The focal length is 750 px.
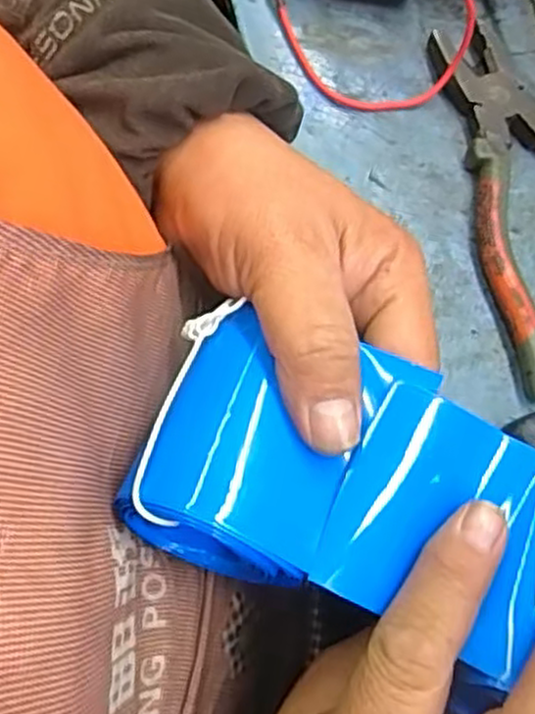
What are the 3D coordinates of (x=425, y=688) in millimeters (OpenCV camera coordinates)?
(42, 86, 206)

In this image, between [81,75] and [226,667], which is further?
[226,667]

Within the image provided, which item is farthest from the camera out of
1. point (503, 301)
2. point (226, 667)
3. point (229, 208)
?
point (503, 301)

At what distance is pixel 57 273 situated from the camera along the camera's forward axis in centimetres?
19.3

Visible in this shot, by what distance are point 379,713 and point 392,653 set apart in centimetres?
1.5

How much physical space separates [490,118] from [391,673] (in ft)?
0.843

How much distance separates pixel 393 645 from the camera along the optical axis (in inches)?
8.25

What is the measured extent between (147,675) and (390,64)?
11.74 inches

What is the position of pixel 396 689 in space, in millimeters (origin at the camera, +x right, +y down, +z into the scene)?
(34, 86, 206)

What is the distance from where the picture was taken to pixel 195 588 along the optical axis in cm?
26.4

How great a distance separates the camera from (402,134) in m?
0.362

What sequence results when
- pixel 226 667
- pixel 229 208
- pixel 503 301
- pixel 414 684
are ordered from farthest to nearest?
pixel 503 301, pixel 226 667, pixel 229 208, pixel 414 684

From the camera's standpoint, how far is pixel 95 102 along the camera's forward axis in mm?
250

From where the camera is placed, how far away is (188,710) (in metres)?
0.265

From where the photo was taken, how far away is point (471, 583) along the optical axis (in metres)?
0.214

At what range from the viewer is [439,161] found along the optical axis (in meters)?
0.358

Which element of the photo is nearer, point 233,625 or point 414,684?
point 414,684

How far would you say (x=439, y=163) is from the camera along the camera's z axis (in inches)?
14.09

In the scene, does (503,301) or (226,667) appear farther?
(503,301)

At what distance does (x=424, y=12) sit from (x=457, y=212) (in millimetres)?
122

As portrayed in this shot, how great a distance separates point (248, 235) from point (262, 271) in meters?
0.012

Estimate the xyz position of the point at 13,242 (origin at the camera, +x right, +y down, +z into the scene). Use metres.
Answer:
(-0.059, -0.027, 0.175)

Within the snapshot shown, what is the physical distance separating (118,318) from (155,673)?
0.110 m
